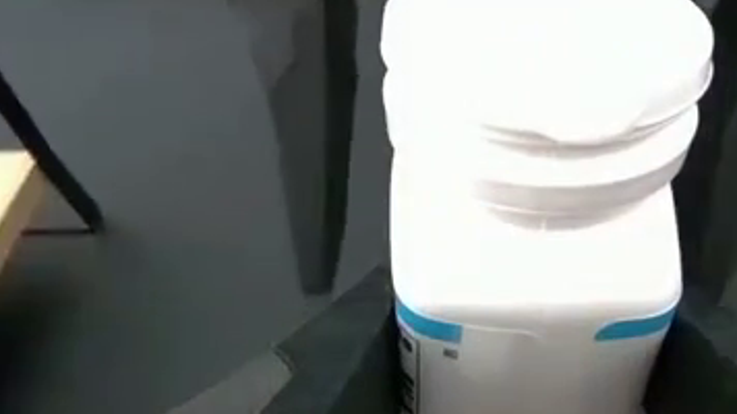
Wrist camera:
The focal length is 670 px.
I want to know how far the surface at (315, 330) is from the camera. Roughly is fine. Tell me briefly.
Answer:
The range from the camera to the surface at (315, 330) is 8cm.
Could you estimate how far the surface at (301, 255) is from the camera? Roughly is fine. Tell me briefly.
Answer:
Along the camera's viewing axis, the surface at (301, 255) is 13cm out.
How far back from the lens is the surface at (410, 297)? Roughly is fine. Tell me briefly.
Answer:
From the lens, the surface at (410, 297) is about 8cm away.
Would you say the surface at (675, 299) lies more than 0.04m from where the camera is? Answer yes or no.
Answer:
Yes.
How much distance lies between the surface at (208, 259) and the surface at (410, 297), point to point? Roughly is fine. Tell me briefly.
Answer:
The 3D distance between the surface at (208, 259) and the surface at (410, 297) comes to 23cm.
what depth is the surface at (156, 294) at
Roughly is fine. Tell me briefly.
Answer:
The estimated depth of the surface at (156, 294) from the camera is 29cm.
